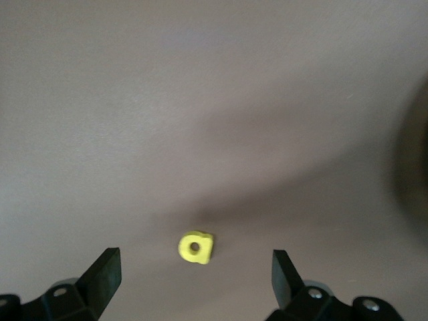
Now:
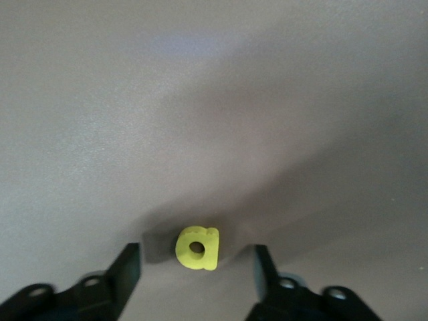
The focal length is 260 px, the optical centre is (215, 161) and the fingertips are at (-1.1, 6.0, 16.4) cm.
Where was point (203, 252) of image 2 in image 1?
[199, 250]
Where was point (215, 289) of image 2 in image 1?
[205, 278]
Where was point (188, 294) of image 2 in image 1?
[184, 280]
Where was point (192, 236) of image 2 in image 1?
[193, 238]
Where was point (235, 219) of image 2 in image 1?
[229, 222]
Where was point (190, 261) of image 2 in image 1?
[189, 256]
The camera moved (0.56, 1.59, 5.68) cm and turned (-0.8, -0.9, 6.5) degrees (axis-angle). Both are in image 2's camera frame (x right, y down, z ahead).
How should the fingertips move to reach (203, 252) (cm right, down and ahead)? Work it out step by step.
In image 1: (199, 250)
Lens distortion: small
Corrected for the turn = (199, 250) rotated by (0.8, 0.9, -6.5) degrees = (213, 247)
Disparity in x = 213 - 203 = 10 px
Pixels from centre = 213 - 215 = -2 px
Depth = (focal length · move right - pixels from centre · move ahead) / disparity = (260 · 0.56 - (-2) · 5.68) / 10 = (145.6 - (-11.36)) / 10 = 156.96 / 10 = 15.7 cm
Right of the camera = (x - centre x) · depth / focal length = (203 - 215) · 15.7 / 260 = -0.7 cm
Down from the camera = (y - centre y) · depth / focal length = (252 - 161) · 15.7 / 260 = 5.5 cm
From the fingertips = (right, down, depth) - fingertips = (-0.7, 5.5, 15.7) - (-1.1, 6.0, 16.4) = (0.4, -0.5, -0.7) cm
Between the fingers? yes
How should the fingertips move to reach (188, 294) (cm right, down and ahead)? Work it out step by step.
In image 1: (184, 280)
Lens distortion: small
Corrected for the turn = (184, 280) rotated by (0.8, 0.9, -6.5) degrees = (202, 278)
Disparity in y = 278 - 294 = -16 px
Pixels from centre = 278 - 161 = 117 px
Depth = (focal length · move down - pixels from centre · move ahead) / disparity = (260 · 1.59 - 117 · 5.68) / (-16) = (413.4 - 664.56) / (-16) = -251.16 / (-16) = 15.7 cm
Right of the camera = (x - centre x) · depth / focal length = (188 - 215) · 15.7 / 260 = -1.6 cm
Down from the camera = (y - centre y) · depth / focal length = (294 - 161) · 15.7 / 260 = 8.0 cm
From the fingertips = (right, down, depth) - fingertips = (-1.6, 8.0, 15.7) - (-1.1, 6.0, 16.4) = (-0.5, 2.0, -0.7) cm
Between the fingers? no
